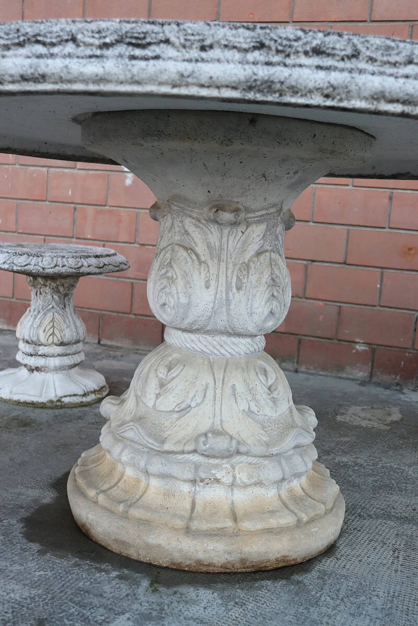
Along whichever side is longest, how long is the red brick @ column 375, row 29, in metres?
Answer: ~0.21 metres
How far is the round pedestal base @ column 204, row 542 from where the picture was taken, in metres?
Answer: ~1.42 metres
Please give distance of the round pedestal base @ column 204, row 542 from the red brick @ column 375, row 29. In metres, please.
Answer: ~1.63 metres
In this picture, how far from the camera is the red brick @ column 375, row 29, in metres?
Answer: ~2.47 metres
